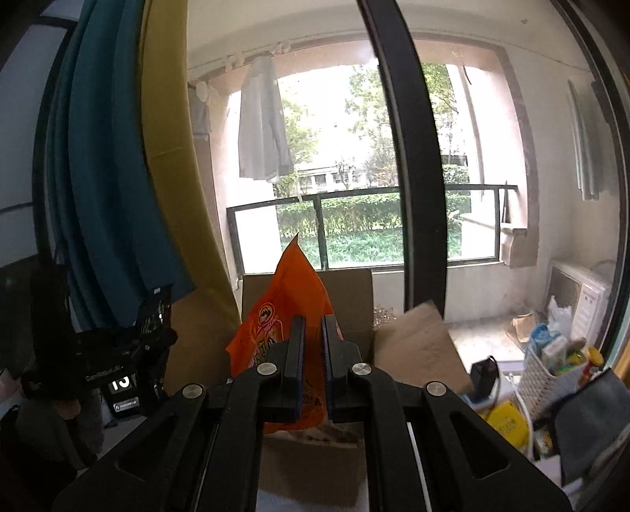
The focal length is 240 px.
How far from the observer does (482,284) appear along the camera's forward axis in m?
1.66

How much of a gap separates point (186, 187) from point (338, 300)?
1.100 feet

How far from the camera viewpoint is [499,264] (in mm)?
1580

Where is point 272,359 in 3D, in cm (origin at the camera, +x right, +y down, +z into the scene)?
(-1.6, 4.0, 8.9)

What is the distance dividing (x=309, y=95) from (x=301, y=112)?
154 mm

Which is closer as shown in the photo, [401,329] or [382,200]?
[401,329]

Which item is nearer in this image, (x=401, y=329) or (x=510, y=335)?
(x=401, y=329)

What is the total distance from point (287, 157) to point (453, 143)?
5.002 ft

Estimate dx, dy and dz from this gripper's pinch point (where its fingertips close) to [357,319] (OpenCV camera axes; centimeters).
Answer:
(8.1, 7.5, 29.8)

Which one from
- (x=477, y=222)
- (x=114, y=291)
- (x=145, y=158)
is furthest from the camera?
(x=477, y=222)

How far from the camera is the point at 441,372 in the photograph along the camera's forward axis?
218 mm

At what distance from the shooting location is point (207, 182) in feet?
5.65

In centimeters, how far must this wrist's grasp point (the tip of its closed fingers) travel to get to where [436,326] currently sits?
24.3

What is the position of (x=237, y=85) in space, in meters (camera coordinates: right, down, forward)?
(-0.572, -1.315, 1.451)

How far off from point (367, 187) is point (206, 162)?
1.24m

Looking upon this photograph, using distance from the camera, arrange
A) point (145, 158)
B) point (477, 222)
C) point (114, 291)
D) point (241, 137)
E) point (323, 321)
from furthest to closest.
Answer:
1. point (477, 222)
2. point (241, 137)
3. point (114, 291)
4. point (145, 158)
5. point (323, 321)

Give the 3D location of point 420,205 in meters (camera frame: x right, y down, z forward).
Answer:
(0.178, -0.086, 0.366)

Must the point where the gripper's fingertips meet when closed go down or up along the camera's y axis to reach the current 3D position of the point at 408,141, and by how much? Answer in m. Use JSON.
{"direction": "up", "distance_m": 0.226}

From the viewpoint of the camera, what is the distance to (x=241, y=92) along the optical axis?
1163mm

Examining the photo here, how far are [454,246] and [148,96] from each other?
2.11 m

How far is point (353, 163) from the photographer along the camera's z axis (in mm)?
1737

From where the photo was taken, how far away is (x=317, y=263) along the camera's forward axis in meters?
1.99

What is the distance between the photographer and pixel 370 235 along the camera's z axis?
1.86 metres

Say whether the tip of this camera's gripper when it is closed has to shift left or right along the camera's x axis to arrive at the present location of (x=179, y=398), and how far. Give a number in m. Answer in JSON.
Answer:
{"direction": "left", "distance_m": 0.044}

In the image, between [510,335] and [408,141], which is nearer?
[408,141]

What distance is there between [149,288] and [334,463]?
0.45 meters

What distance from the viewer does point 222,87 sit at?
141.4 cm
